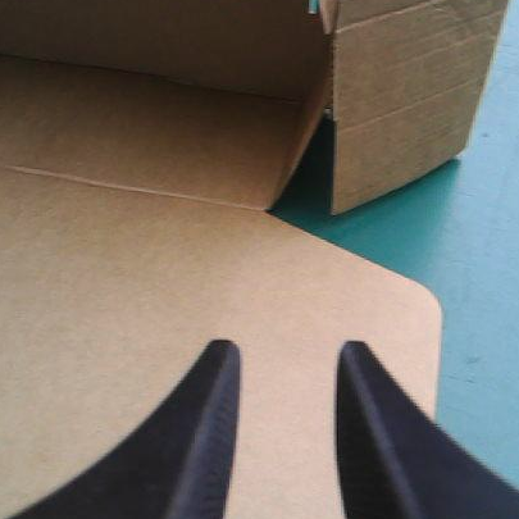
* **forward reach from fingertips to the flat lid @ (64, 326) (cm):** 15.1
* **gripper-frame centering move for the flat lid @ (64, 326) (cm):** left by 10.0, down by 7.6
